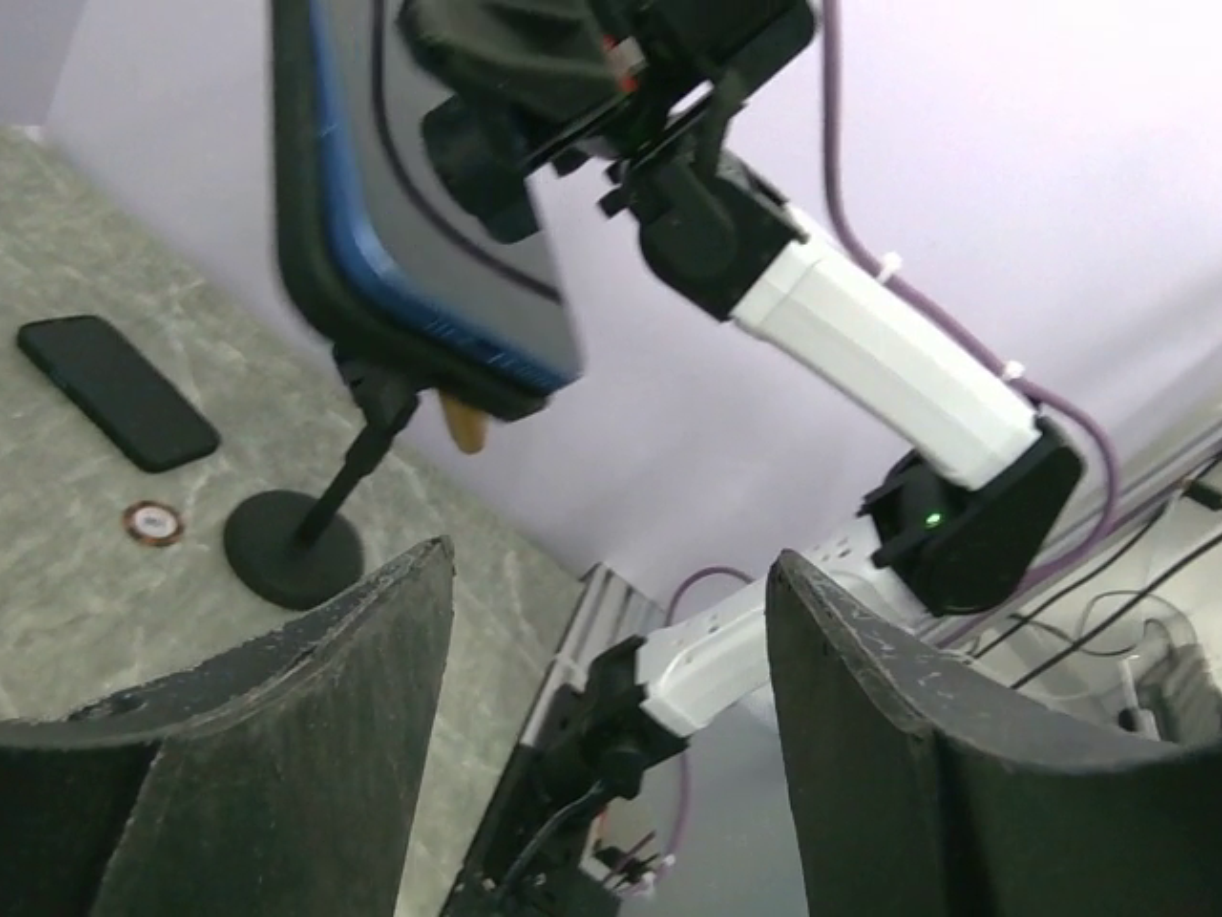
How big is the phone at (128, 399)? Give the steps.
Physical span ≈ 15.6 cm
Opposite edges: (49, 319), (190, 461)
Span in the image = √((190 − 49)² + (461 − 319)²) = 200 px
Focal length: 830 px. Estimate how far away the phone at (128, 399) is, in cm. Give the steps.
Depth = focal length × physical span / span in the image = 830 × 15.6 / 200 = 64.7 cm
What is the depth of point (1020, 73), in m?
0.668
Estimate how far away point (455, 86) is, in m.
0.215
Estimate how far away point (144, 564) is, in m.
0.559
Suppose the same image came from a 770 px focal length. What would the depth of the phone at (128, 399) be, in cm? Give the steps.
Depth = focal length × physical span / span in the image = 770 × 15.6 / 200 = 60.1 cm
